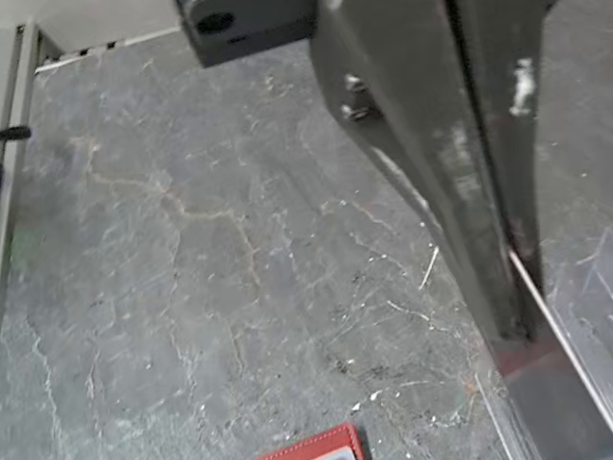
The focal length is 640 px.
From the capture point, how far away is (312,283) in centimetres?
46.7

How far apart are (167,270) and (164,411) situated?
108 millimetres

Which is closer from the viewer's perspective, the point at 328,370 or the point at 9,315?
the point at 328,370

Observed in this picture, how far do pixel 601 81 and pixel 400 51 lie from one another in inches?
19.00

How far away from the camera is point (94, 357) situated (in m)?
0.472

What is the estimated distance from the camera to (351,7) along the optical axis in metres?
0.121

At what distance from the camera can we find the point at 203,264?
0.502m

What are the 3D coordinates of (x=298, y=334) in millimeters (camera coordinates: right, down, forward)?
(-1, 66, 443)

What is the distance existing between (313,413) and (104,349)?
158 mm

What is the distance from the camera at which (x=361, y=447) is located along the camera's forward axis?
0.384 metres

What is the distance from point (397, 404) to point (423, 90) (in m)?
0.301

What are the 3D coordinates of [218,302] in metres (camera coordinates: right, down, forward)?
(-0.058, 0.047, 0.476)

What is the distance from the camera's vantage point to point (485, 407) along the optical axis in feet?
1.243

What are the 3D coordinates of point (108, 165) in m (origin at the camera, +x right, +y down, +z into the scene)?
(-0.165, -0.054, 0.598)

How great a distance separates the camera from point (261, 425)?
1.345ft

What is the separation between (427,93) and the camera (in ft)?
0.409

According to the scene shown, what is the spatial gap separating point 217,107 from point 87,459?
12.19 inches

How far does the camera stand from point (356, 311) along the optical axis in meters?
0.443

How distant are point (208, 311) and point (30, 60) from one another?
412 millimetres
